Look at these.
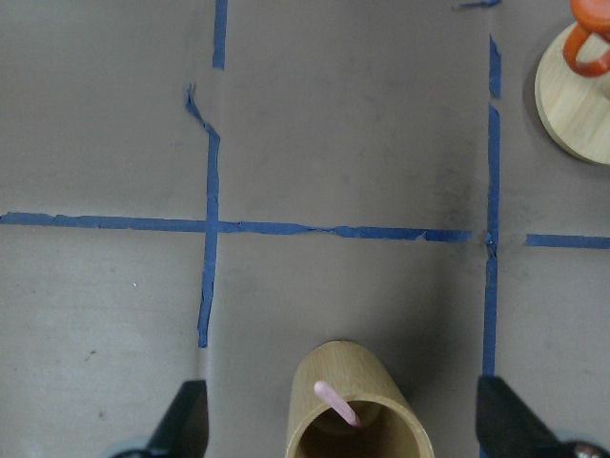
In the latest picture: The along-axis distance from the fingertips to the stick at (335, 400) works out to 0.075 m.
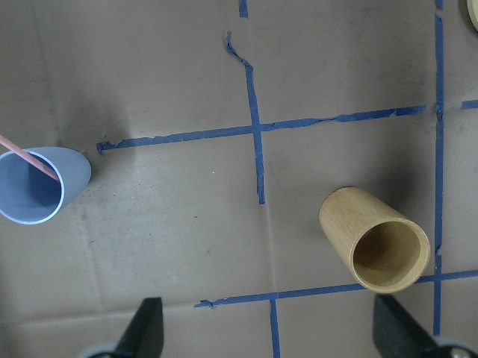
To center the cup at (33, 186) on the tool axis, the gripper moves 0.257 m left and 0.026 m up.
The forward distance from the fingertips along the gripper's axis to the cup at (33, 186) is 0.250 m.
